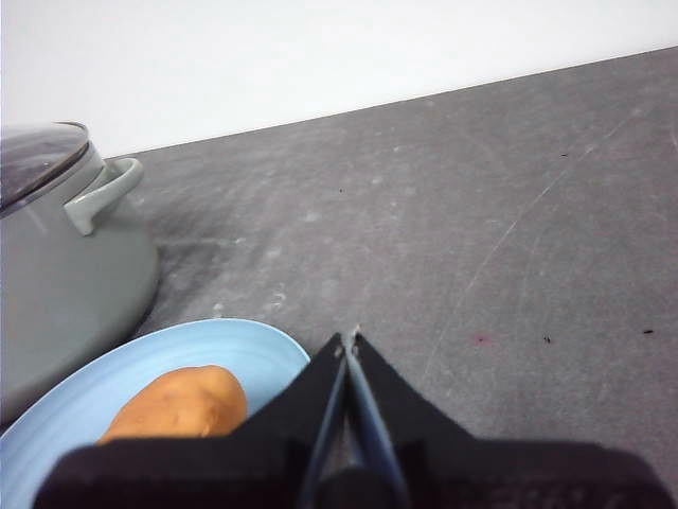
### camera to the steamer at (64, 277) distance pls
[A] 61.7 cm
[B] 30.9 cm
[B] 30.9 cm

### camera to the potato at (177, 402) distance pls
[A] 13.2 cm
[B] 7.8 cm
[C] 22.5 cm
[C] 22.5 cm

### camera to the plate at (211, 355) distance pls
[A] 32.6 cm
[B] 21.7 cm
[A] 32.6 cm

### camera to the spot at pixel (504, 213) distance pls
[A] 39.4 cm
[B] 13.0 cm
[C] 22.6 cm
[A] 39.4 cm

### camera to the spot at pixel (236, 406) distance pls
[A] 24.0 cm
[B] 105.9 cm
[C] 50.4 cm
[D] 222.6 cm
[A] 24.0 cm

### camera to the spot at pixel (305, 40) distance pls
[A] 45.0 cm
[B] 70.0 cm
[B] 70.0 cm

